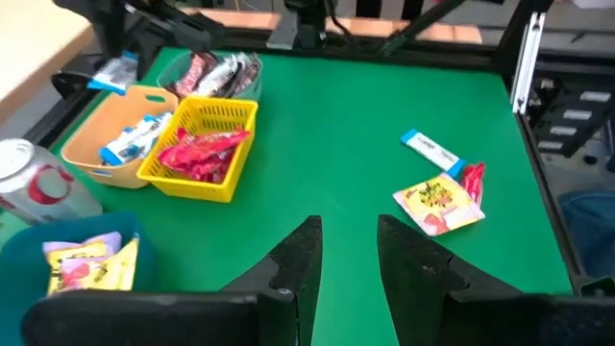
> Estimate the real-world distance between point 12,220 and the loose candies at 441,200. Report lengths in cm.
54.7 centimetres.
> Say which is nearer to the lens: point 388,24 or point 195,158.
Point 195,158.
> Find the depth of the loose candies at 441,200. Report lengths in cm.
38.4 centimetres.
